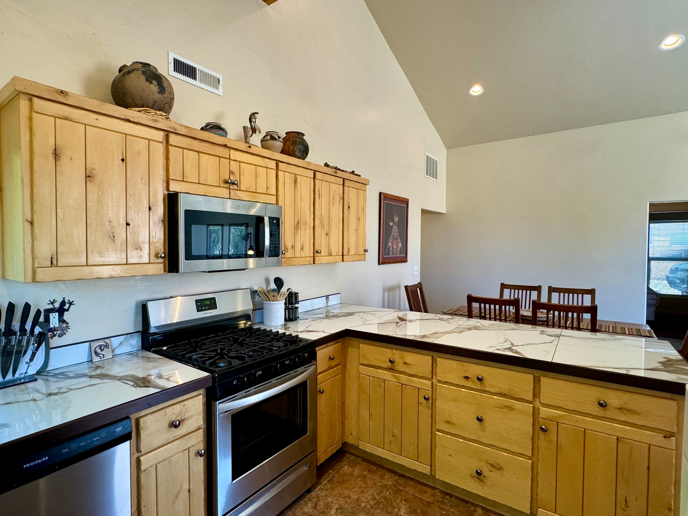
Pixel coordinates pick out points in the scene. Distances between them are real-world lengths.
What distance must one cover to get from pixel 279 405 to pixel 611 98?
4.94 m

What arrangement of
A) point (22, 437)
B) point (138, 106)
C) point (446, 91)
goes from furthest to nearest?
point (446, 91) → point (138, 106) → point (22, 437)

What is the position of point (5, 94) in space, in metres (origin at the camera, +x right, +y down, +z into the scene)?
(-1.32, -0.64, 1.30)

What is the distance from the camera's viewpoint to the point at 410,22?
3920 mm

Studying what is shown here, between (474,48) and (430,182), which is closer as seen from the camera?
(474,48)

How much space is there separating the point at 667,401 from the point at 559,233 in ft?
12.9

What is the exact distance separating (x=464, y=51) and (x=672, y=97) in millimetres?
2341

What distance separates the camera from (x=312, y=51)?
10.6ft

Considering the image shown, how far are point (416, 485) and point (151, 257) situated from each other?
7.00 ft

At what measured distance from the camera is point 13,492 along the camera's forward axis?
1.01m

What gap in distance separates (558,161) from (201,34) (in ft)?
15.7

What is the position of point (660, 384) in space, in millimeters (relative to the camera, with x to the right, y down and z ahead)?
(1343, 543, 1723)

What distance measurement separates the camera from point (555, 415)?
196 cm

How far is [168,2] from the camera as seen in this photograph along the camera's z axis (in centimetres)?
209

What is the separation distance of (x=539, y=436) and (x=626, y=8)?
144 inches

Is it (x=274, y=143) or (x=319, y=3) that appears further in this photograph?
(x=319, y=3)

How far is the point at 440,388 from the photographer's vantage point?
2.26 metres

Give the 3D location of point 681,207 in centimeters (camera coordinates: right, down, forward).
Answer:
(407, -62, 491)

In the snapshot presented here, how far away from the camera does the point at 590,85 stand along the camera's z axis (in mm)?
4343

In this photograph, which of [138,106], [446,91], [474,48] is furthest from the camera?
[446,91]

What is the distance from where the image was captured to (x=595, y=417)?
1881 mm

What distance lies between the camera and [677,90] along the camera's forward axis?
14.0 ft

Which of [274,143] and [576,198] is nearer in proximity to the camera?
[274,143]
